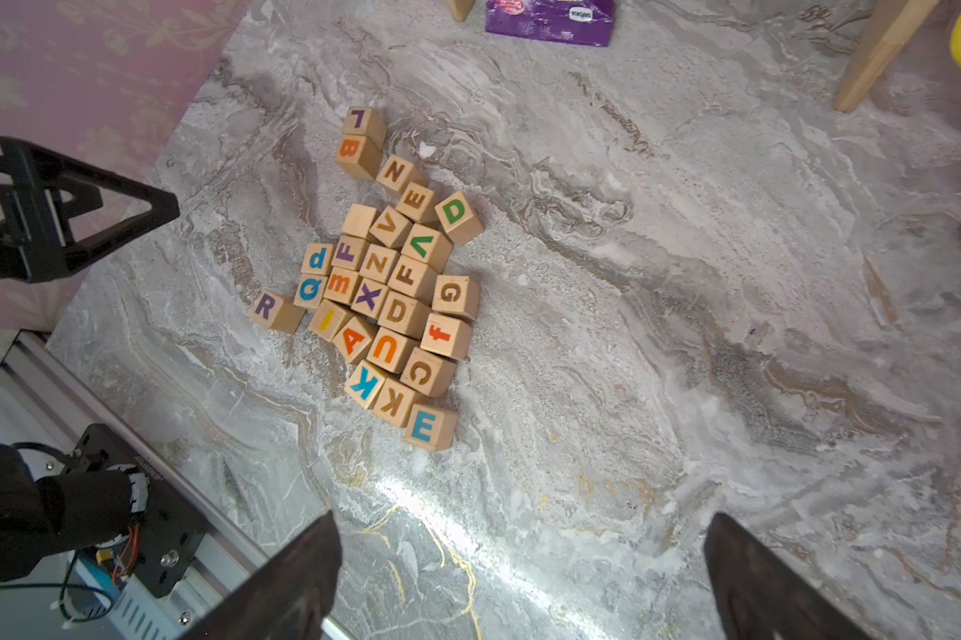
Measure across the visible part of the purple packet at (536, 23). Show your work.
True size ≈ 13.4 cm
Endpoints: (486, 23), (612, 23)
Apparent size = 612 - 486 = 126 px
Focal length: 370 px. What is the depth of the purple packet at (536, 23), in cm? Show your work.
Distance = focal length · true size / apparent size = 370 · 13.4 / 126 = 39.3 cm
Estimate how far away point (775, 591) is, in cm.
6.8
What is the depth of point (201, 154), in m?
0.475
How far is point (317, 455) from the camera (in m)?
0.345
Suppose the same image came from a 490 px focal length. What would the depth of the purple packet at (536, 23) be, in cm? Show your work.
Distance = focal length · true size / apparent size = 490 · 13.4 / 126 = 52.1 cm
